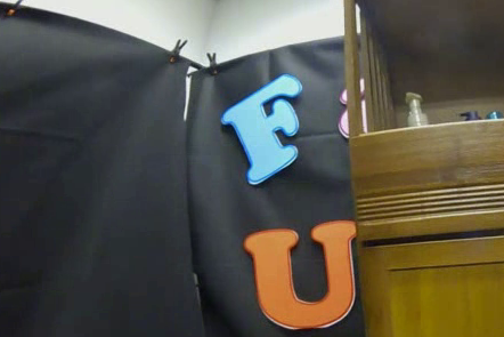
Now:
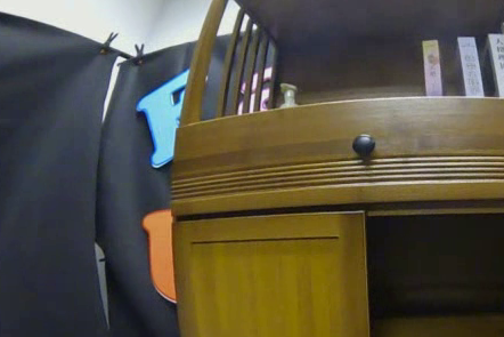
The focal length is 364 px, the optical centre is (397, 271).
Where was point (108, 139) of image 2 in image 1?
[193, 154]
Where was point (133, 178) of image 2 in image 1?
[228, 196]
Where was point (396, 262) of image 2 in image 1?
out of view
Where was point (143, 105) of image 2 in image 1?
[228, 118]
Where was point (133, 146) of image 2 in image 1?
[224, 162]
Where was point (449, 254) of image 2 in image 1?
out of view
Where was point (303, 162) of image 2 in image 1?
out of view
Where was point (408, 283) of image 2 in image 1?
out of view
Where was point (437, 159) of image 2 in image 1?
out of view
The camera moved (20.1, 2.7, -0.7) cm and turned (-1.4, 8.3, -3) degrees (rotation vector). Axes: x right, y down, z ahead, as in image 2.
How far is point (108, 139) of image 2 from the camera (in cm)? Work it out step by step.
In image 1: (193, 154)
Lens distortion: too large to triangulate
Depth ~ 79.3 cm
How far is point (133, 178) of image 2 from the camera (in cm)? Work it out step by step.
In image 1: (228, 196)
Lens distortion: too large to triangulate
Depth ~ 85.0 cm
